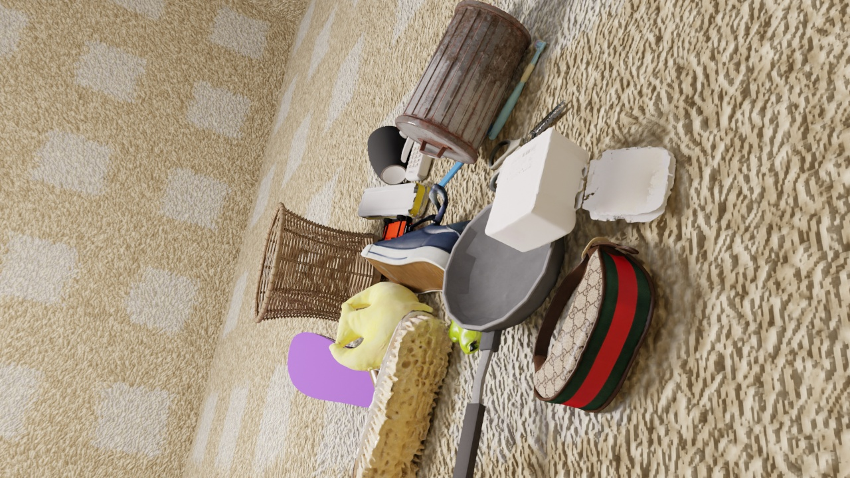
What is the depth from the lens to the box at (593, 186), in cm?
61.2
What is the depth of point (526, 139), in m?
0.808
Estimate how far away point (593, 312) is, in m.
0.554
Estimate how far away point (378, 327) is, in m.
0.887
